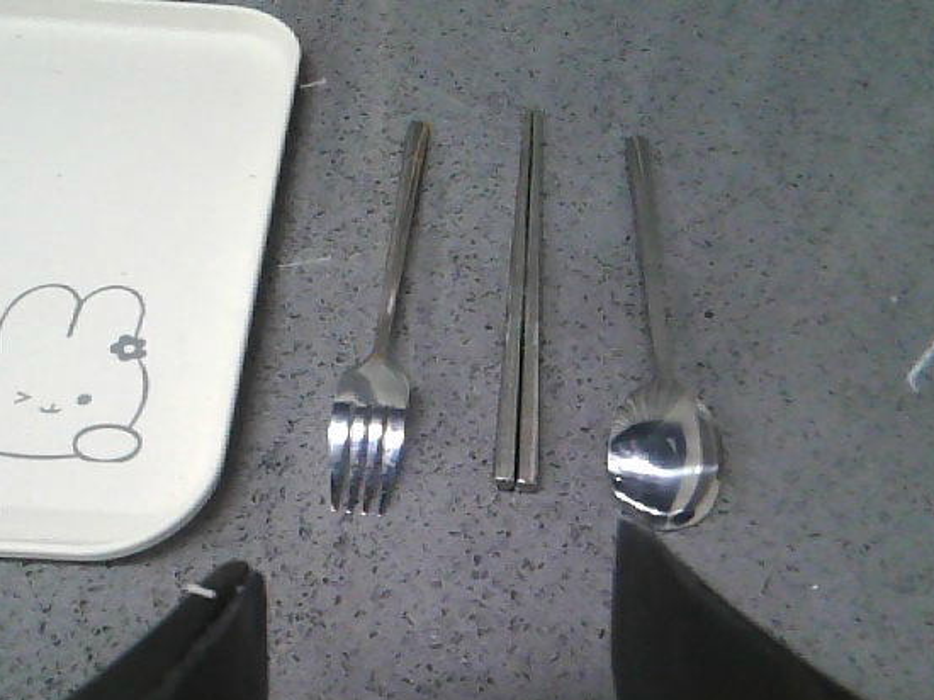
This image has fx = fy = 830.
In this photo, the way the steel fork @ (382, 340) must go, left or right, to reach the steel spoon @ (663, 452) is right.
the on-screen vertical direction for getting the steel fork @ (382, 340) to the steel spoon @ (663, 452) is down
